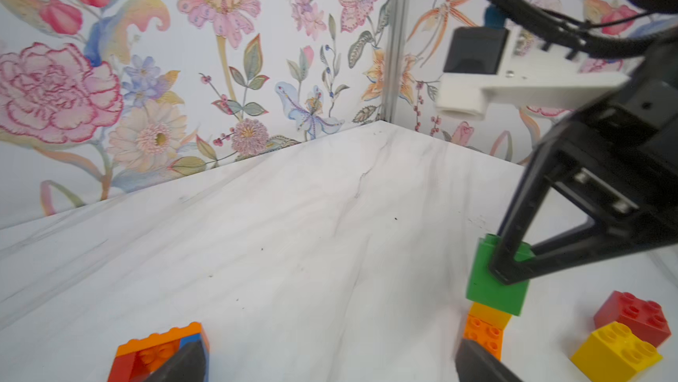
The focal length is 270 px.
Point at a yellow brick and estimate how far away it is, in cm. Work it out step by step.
Position in the image: (614, 355)
Opposite edges: (592, 380), (635, 337)
Apparent size = sqrt((635 - 592)^2 + (380 - 337)^2) = 61 px
Physical size: about 4.7 cm
Distance from the camera = focal length * physical size / apparent size = 270 * 4.7 / 61 = 20.8 cm
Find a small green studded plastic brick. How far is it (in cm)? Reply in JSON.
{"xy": [488, 292], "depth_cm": 17.0}
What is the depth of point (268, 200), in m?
0.453
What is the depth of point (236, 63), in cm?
54.0
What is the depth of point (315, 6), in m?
0.602
